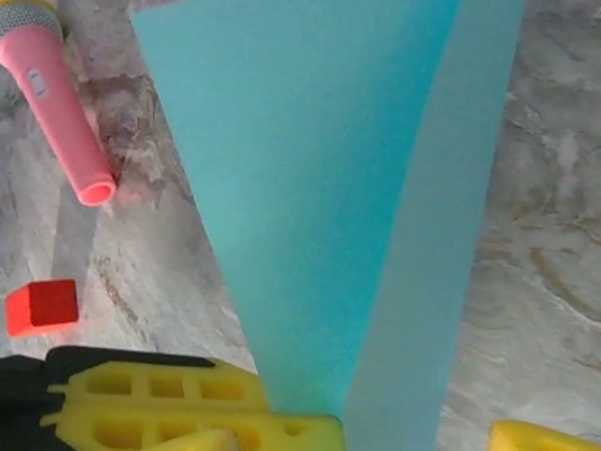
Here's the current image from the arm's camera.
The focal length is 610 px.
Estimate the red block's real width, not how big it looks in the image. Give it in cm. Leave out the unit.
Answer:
3.4
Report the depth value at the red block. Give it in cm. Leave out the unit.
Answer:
39.8
